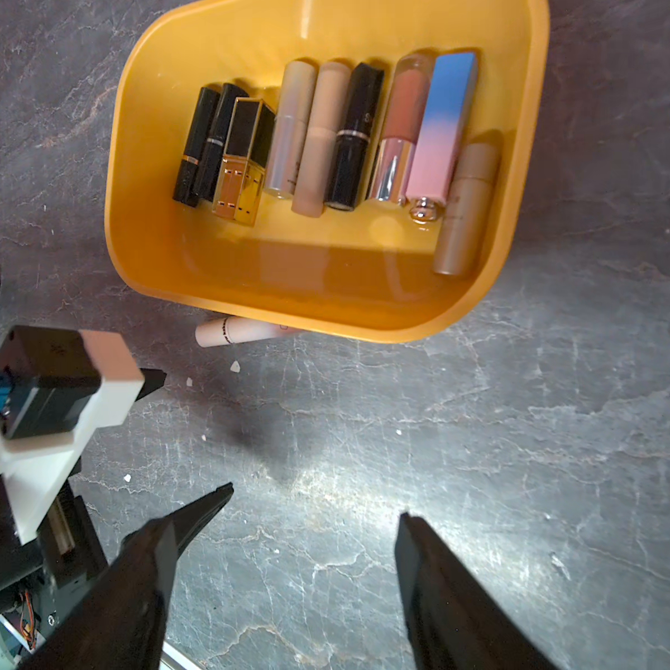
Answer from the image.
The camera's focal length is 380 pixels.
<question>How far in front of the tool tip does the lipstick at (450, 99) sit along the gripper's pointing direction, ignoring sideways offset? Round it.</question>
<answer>7in from the fingertips.</answer>
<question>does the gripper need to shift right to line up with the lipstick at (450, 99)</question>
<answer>yes</answer>
